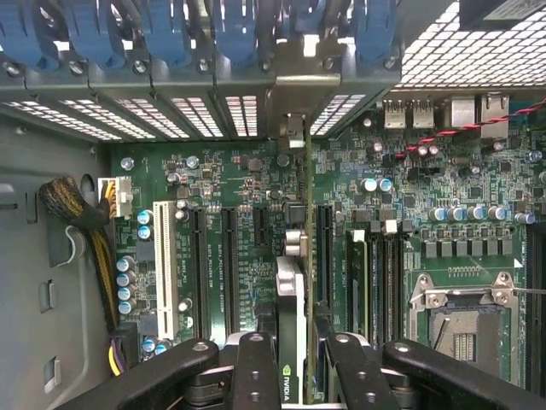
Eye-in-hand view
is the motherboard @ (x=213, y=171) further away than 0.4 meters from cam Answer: nope
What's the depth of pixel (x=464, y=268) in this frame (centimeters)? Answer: Close to 22.5 centimeters.
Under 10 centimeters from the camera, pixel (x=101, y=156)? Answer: nope
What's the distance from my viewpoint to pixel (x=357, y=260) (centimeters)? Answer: That's 20.7 centimeters.
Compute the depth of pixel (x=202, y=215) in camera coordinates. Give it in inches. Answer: Maybe 8.5 inches.
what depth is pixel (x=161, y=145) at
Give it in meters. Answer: Maybe 0.216 meters.
